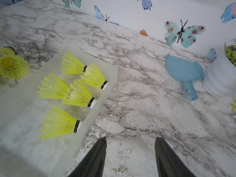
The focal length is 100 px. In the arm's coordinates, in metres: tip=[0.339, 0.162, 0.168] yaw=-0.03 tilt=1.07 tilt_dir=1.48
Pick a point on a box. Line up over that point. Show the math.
Box: pixel (16, 130)
Where the gripper would land: (119, 153)
Offset right in the picture ≈ -0.230 m
Offset up in the picture ≈ 0.036 m
Picture right, in the arm's axes = (cos(yaw), sin(yaw)) = (cos(-0.03), sin(-0.03)) = (1.000, -0.030)
Picture up, in the arm's axes = (-sin(yaw), cos(yaw)) = (0.030, 1.000)
Move = offset right × picture right + offset up × picture up = -0.230 × (1.000, -0.030) + 0.036 × (0.030, 1.000) = (-0.229, 0.043) m
Goal = tip + move = (0.339, 0.162) + (-0.229, 0.043) = (0.110, 0.205) m
Length of the move = √((-0.229)² + 0.043²) = 0.233 m
Lined up already (within 0.02 m)? 0.233 ≥ 0.02, so no
